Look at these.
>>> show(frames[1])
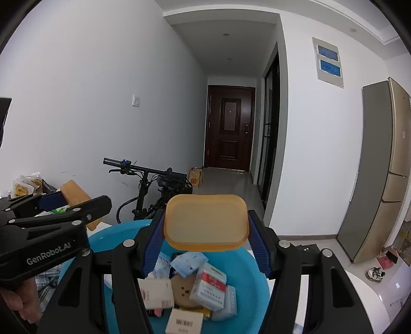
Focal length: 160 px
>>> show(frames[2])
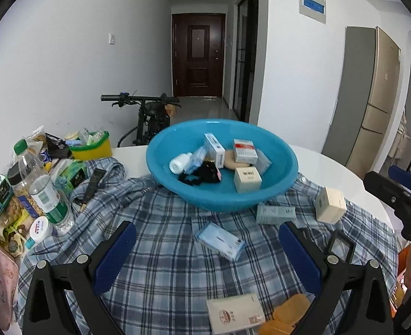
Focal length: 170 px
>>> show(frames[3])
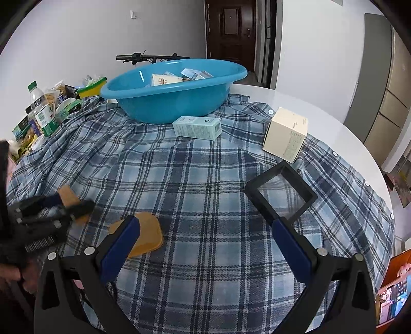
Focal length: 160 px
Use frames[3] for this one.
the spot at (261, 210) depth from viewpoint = 16.6 cm
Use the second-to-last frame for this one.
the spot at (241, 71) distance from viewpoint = 246.5 cm
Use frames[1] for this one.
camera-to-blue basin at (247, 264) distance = 23.9 cm
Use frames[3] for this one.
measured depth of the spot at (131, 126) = 30.3 cm
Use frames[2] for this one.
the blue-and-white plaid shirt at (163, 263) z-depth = 25.5 cm
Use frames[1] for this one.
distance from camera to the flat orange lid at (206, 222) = 10.1 cm
